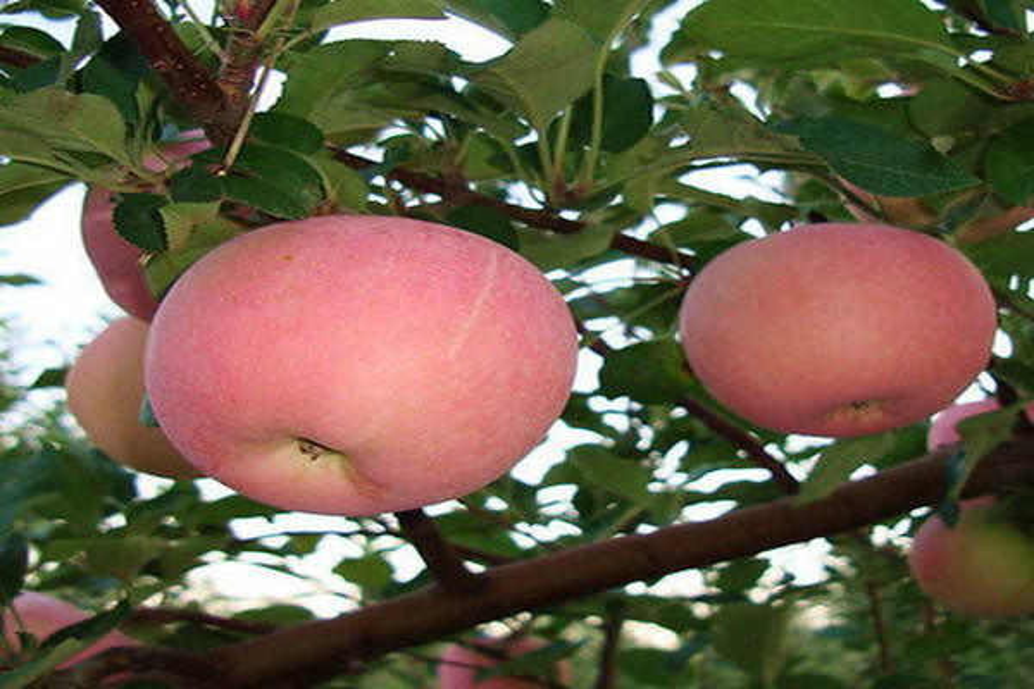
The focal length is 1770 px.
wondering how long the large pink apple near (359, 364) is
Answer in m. 0.086 m
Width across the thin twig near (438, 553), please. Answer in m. 0.008 m
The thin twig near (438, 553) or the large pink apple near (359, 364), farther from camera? The thin twig
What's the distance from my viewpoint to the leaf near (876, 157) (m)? 0.398 m
